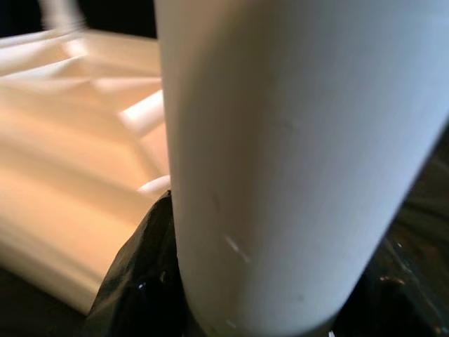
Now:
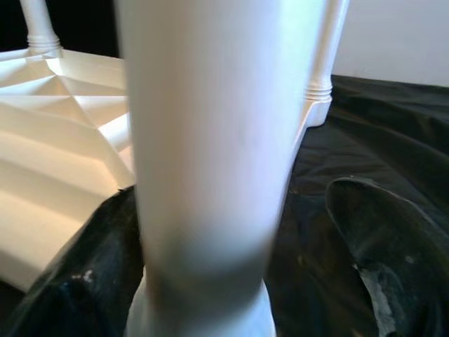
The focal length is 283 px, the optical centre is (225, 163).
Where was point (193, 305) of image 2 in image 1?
out of view
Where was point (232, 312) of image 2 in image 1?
out of view
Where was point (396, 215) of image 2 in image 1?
on the gripper
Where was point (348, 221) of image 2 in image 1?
on the gripper
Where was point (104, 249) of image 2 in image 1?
on the gripper
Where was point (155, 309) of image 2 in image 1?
out of view
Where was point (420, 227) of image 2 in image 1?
on the gripper
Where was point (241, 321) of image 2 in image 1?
out of view
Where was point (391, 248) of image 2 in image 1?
on the gripper
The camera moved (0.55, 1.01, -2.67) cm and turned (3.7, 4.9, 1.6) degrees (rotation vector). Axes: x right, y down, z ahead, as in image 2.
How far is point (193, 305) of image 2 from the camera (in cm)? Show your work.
In image 1: out of view, so can't triangulate
Depth by eye ~ 6.8 cm
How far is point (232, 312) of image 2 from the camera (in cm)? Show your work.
In image 1: out of view, so can't triangulate
Depth by eye ~ 7.3 cm
